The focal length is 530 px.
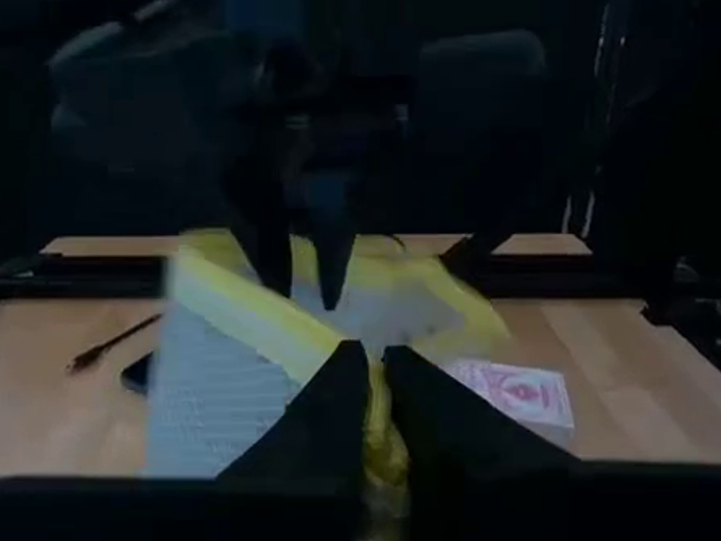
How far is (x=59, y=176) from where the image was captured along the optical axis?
4.072 ft

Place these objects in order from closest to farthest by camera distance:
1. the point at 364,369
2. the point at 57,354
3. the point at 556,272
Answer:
the point at 364,369
the point at 57,354
the point at 556,272

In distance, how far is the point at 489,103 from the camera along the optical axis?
16.2 cm

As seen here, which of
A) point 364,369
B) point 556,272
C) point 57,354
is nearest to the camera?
point 364,369

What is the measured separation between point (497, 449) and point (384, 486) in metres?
0.026

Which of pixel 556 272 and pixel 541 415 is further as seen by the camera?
pixel 556 272

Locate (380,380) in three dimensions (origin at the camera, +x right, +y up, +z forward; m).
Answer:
(0.003, -0.019, 0.090)

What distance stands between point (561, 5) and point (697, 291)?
61.3 cm

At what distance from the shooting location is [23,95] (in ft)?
3.820

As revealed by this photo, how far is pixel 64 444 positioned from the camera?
1.242ft

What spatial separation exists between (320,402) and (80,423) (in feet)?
1.334

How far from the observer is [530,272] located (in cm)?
62.4

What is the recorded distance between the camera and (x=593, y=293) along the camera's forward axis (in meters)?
0.603

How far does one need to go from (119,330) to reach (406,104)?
17.73 inches

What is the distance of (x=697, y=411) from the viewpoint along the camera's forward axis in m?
0.439

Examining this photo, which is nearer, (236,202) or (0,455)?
(236,202)

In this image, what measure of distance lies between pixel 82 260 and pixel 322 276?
534 millimetres

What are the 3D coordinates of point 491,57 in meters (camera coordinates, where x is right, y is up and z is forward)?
(0.040, 0.065, 0.165)

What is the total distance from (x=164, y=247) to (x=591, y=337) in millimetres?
530

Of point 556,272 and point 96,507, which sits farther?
point 556,272

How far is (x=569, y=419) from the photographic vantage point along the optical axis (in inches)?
15.77

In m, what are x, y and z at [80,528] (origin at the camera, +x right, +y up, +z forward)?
(-0.019, -0.018, 0.034)

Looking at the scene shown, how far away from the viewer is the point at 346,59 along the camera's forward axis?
0.185 meters
